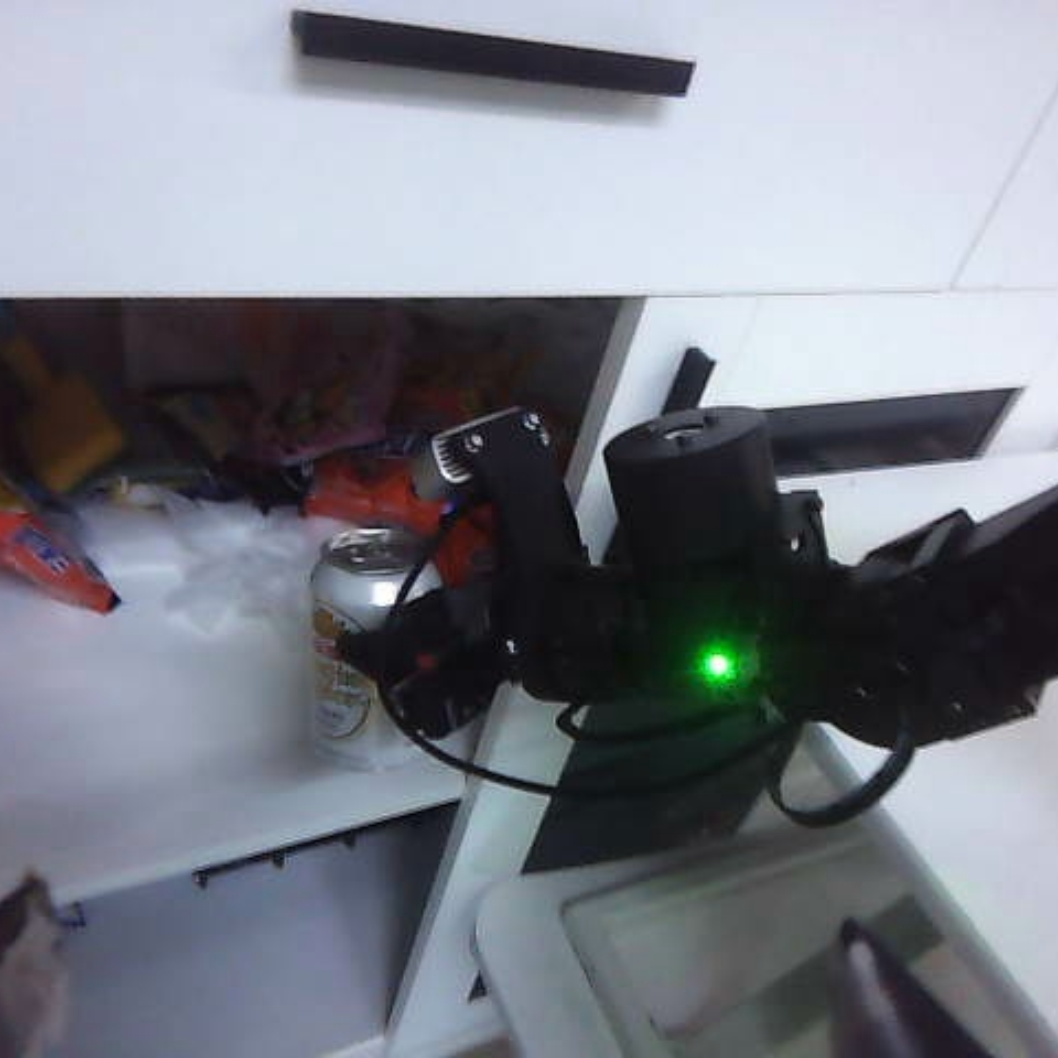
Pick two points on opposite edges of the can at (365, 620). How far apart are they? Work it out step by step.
Actual size ≈ 12.5 cm
Opposite edges: (359, 765), (369, 527)
Apparent size = sqrt((369 - 359)^2 + (765 - 527)^2) = 238 px
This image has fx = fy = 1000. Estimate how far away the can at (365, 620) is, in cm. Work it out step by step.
Depth = focal length * actual size / apparent size = 1000 * 12.5 / 238 = 52.5 cm
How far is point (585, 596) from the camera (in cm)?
41.5
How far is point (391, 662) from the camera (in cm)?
41.9
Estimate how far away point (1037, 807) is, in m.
0.431
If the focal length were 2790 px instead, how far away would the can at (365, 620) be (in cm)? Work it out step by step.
Depth = focal length * actual size / apparent size = 2790 * 12.5 / 238 = 146.5 cm
